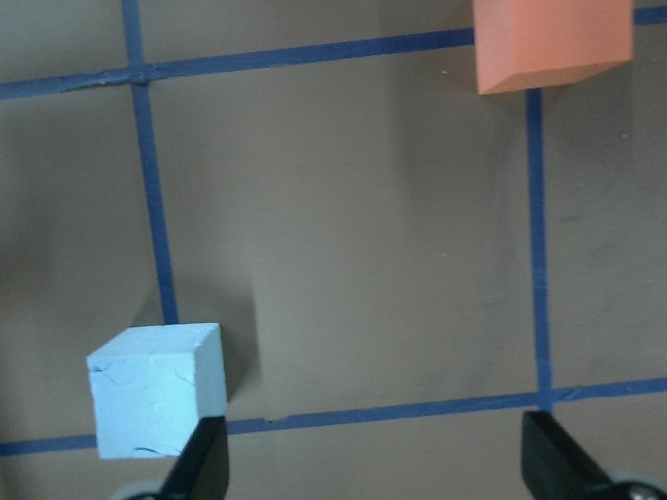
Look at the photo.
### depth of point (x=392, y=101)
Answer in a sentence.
The range from the camera to point (x=392, y=101) is 29.8 cm.

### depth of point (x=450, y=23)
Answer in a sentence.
The range from the camera to point (x=450, y=23) is 29.2 cm.

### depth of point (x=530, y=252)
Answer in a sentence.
The range from the camera to point (x=530, y=252) is 31.1 cm.

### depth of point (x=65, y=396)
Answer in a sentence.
The range from the camera to point (x=65, y=396) is 32.9 cm.

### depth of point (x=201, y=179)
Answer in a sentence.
The range from the camera to point (x=201, y=179) is 30.7 cm.

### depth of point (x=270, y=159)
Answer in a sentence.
The range from the camera to point (x=270, y=159) is 30.4 cm.

